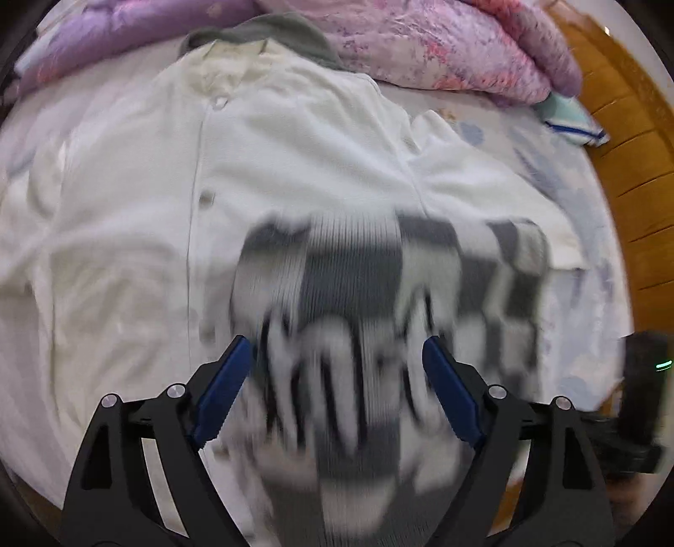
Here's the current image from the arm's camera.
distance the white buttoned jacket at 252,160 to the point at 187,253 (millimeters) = 113
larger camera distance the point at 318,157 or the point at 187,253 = point at 318,157
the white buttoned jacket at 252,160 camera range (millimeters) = 236
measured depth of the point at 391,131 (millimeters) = 302
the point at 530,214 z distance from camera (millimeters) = 356
